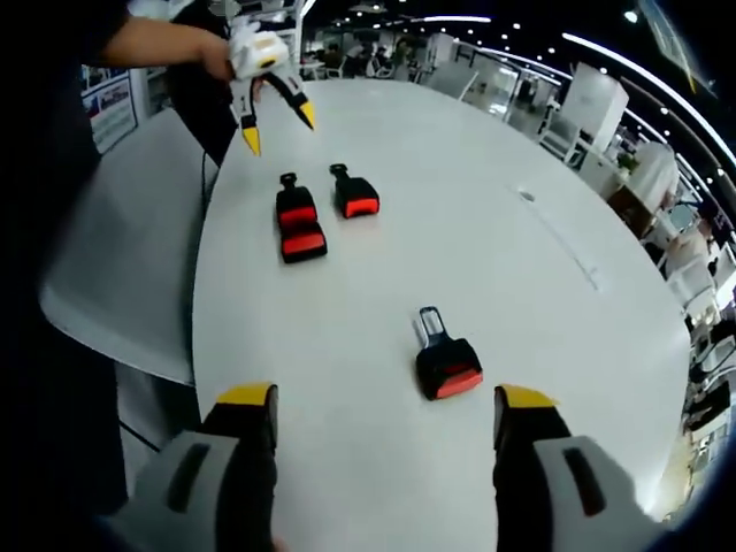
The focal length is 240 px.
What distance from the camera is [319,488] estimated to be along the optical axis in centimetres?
13.6

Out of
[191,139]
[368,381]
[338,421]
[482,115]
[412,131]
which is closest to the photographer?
[338,421]

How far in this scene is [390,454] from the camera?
6.26 inches

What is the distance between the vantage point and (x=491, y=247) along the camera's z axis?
0.310 metres

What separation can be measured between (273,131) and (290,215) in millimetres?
430

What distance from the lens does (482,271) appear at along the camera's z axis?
282 millimetres

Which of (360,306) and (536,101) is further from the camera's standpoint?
(536,101)

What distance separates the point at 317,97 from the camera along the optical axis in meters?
0.795

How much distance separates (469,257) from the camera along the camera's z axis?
29.4 cm

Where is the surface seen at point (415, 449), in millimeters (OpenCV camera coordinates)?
(33, 136, 163)

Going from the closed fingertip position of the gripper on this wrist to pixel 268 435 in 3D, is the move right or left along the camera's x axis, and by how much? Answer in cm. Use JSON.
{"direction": "left", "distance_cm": 3.9}

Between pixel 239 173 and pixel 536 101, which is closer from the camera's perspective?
pixel 239 173

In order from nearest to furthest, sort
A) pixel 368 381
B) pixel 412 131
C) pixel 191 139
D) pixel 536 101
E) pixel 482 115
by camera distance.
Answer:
pixel 368 381 < pixel 191 139 < pixel 412 131 < pixel 482 115 < pixel 536 101

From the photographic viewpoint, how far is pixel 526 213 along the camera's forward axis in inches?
15.12

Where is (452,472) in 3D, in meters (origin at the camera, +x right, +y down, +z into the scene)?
(0.064, 0.159, 0.150)

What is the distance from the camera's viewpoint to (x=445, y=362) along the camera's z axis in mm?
187

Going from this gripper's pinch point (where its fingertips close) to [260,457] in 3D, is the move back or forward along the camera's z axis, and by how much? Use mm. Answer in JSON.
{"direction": "back", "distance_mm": 71}

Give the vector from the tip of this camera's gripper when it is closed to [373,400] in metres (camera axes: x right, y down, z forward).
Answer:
(-0.006, 0.037, 0.060)

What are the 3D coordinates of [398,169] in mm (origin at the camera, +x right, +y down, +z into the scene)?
(41, -205, 410)

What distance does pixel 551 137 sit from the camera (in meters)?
1.862

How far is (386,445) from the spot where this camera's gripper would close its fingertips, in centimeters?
7.9

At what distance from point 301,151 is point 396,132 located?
0.256 meters

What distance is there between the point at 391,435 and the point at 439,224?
26.7 cm

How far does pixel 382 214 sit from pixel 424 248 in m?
0.079

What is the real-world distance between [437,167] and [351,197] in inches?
9.36

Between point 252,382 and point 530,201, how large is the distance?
0.554m

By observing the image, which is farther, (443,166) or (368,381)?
(443,166)
